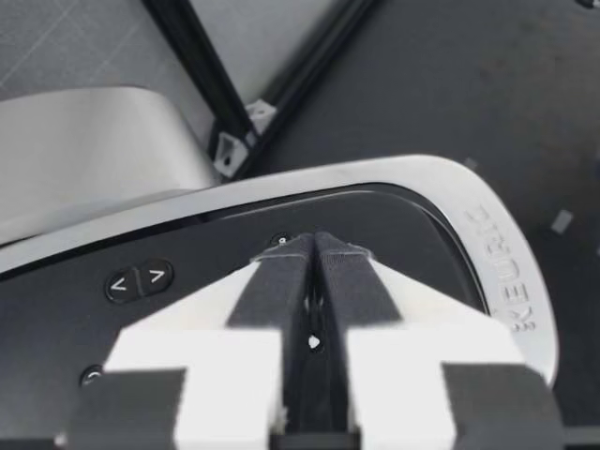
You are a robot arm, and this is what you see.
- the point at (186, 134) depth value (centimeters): 24.2
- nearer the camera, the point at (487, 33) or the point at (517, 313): point at (517, 313)
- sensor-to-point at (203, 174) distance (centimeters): 22.9
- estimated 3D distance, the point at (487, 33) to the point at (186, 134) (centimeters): 36.6
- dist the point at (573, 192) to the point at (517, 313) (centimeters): 33.1
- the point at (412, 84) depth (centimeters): 53.1
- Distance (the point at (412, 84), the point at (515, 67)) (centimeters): 8.8
